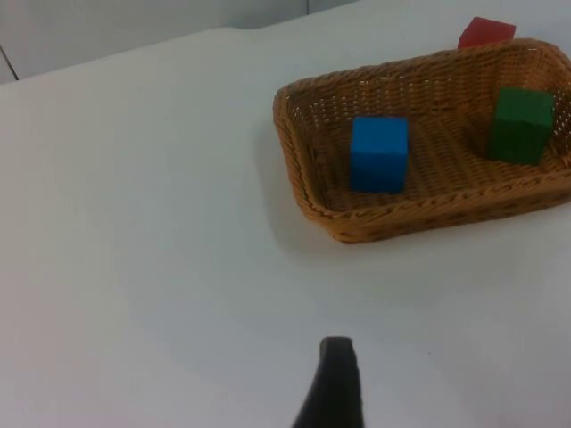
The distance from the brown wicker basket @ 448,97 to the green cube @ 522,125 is 10 cm.
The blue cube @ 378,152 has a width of 5 cm.
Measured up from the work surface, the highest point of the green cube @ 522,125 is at 6 cm.
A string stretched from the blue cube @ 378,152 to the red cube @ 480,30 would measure 24 cm.
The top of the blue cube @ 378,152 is 6 cm above the work surface.
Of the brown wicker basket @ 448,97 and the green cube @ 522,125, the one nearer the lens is the green cube.
